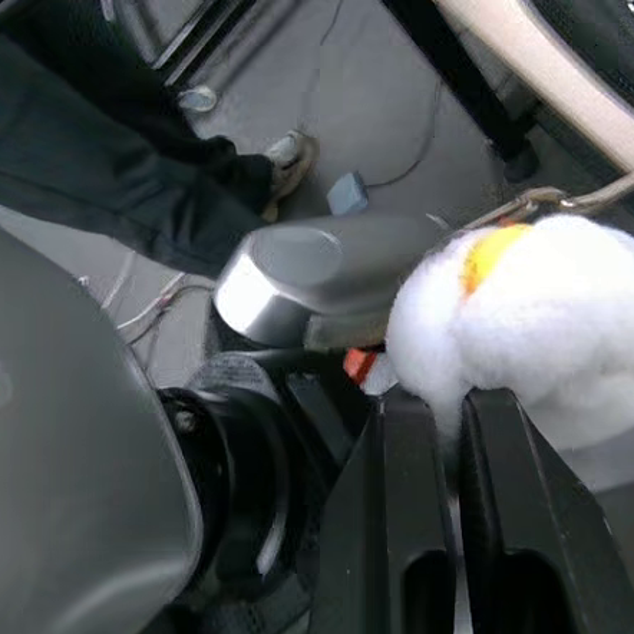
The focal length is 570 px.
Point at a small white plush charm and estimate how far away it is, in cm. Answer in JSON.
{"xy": [558, 311], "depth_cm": 8.7}
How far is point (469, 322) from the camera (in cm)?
8.7
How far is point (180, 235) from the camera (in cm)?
88.0
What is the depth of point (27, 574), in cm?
10.9
